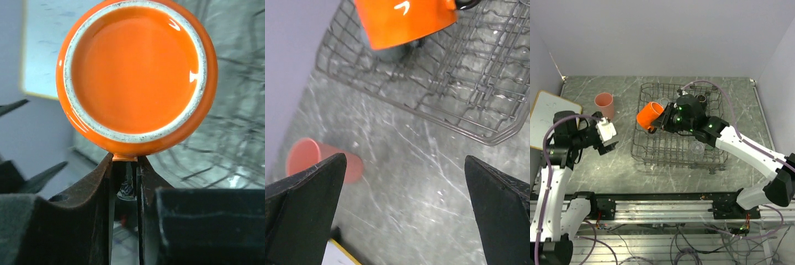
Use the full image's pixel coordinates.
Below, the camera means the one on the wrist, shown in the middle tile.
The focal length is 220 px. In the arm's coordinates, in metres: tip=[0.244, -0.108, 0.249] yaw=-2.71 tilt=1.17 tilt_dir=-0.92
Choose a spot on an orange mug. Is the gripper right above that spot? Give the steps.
Orange mug: at (407, 23)
Where the gripper would land: (477, 178)
Offset right in the picture ≈ 0.001 m
Offset up in the picture ≈ 0.110 m
Picture right, in the arm's axes = (cos(yaw), sin(yaw)) = (cos(-2.71), sin(-2.71)) = (-0.908, -0.418)
Picture up, in the arm's axes = (-sin(yaw), cos(yaw)) = (0.418, -0.908)
Move = offset right × picture right + offset up × picture up = 0.001 × (-0.908, -0.418) + 0.110 × (0.418, -0.908) = (0.045, -0.100) m
Goal = tip + move = (0.244, -0.108) + (0.045, -0.100) = (0.289, -0.208) m
Distance to move = √(0.045² + (-0.100)²) = 0.110 m
Lined up (within 0.02 m)? 0.110 ≥ 0.02, so no
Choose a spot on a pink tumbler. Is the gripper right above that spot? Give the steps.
Pink tumbler: at (308, 160)
Where the gripper would land: (477, 178)
Offset right in the picture ≈ -0.300 m
Offset up in the picture ≈ 0.034 m
Picture right, in the arm's axes = (cos(yaw), sin(yaw)) = (cos(-2.71), sin(-2.71)) = (-0.908, -0.418)
Picture up, in the arm's axes = (-sin(yaw), cos(yaw)) = (0.418, -0.908)
Move = offset right × picture right + offset up × picture up = -0.300 × (-0.908, -0.418) + 0.034 × (0.418, -0.908) = (0.287, 0.095) m
Goal = tip + move = (0.244, -0.108) + (0.287, 0.095) = (0.531, -0.013) m
Distance to move = √(0.287² + 0.095²) = 0.302 m
Lined up (within 0.02 m)? 0.302 ≥ 0.02, so no
